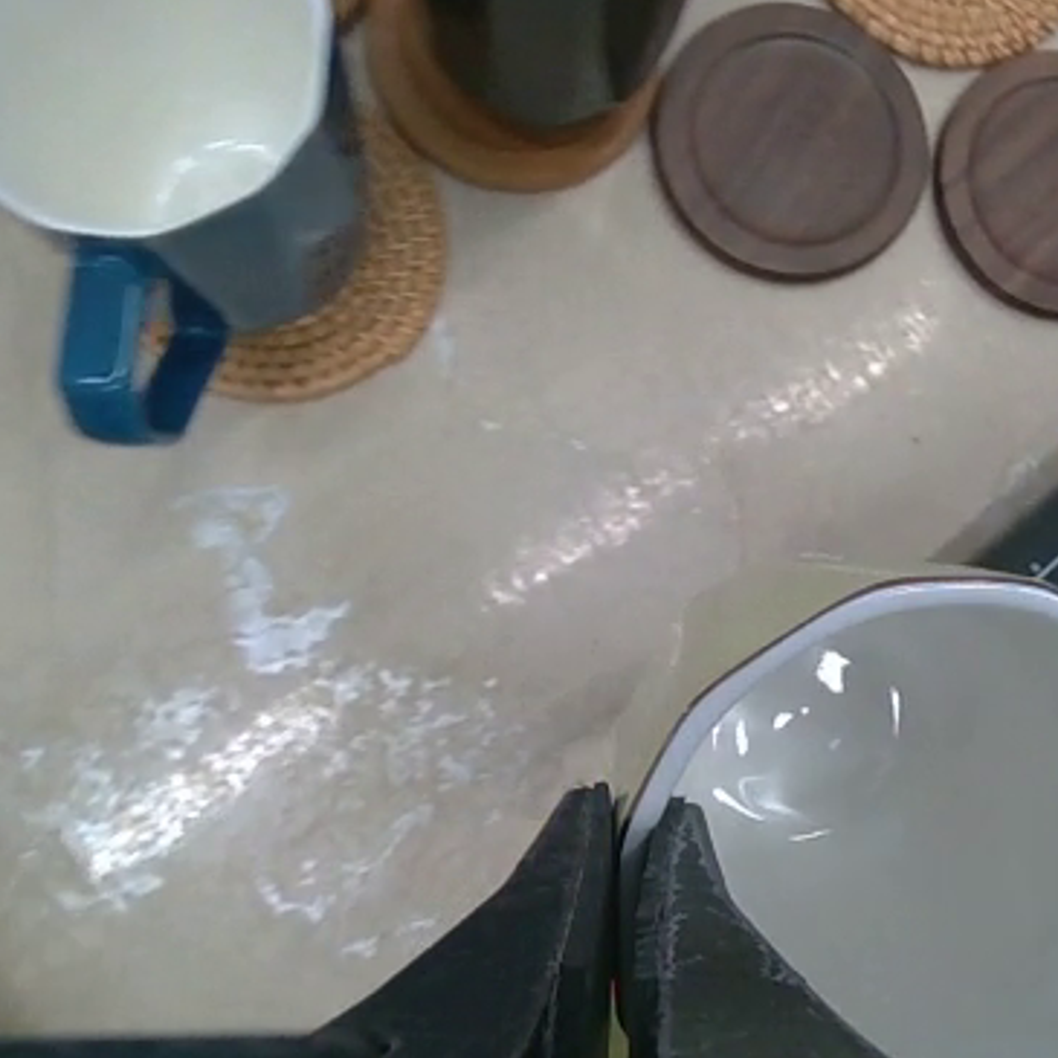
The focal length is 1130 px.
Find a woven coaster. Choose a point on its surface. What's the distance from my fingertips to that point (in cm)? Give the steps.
Where the fingertips would meet: pixel (634, 819), depth: about 14.8 cm
Woven coaster: pixel (308, 360), depth: about 33.4 cm
Ahead = object depth - fingertip depth = 33.4 - 14.8 = 18.6 cm
Right of the fingertips: about -10.7 cm
Down from the fingertips: about -10.5 cm
Distance = sqrt(ahead^2 + right^2 + down^2) = sqrt(18.6^2 + (-10.7)^2 + (-10.5)^2) = 23.9 cm
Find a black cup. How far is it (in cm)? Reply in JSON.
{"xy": [546, 30], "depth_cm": 27.0}
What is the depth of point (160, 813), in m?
0.33
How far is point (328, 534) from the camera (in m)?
0.34
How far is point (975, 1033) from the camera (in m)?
0.16
